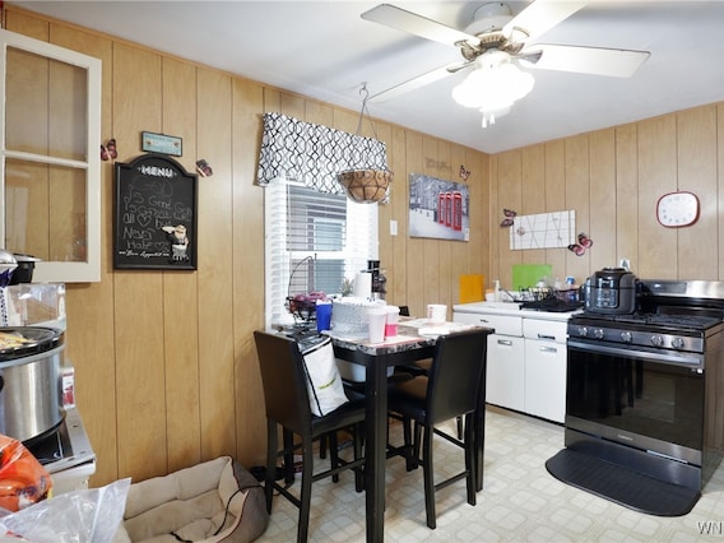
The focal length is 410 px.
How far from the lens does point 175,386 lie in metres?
2.23

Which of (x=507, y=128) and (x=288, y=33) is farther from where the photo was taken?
(x=507, y=128)

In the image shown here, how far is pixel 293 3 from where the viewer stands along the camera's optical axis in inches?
68.2

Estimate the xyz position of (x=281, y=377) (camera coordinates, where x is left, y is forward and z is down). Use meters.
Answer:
(0.37, 1.89, 0.49)

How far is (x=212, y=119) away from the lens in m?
2.33

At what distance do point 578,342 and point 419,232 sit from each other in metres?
1.39

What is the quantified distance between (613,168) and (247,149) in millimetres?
2759

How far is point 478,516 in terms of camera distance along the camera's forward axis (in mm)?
2045

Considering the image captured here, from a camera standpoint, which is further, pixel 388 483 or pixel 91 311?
pixel 388 483

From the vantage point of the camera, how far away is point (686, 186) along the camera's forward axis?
2.88 m

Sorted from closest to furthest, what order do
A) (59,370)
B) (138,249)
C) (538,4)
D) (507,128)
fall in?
(59,370) < (538,4) < (138,249) < (507,128)

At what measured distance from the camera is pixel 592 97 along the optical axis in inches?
105

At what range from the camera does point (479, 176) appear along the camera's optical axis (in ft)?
13.0

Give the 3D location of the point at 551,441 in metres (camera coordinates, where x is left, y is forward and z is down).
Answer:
(-1.33, 2.89, 1.19)

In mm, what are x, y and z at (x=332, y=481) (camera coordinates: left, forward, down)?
(172, 2380, 1206)

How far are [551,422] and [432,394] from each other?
5.65ft

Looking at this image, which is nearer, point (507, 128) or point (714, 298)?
point (714, 298)

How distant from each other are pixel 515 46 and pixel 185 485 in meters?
2.55

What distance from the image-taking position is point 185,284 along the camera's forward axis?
2254 millimetres

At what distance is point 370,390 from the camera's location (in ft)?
5.77

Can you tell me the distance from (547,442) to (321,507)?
1670 mm

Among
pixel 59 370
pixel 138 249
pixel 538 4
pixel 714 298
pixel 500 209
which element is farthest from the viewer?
pixel 500 209

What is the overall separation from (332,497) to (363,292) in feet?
3.67
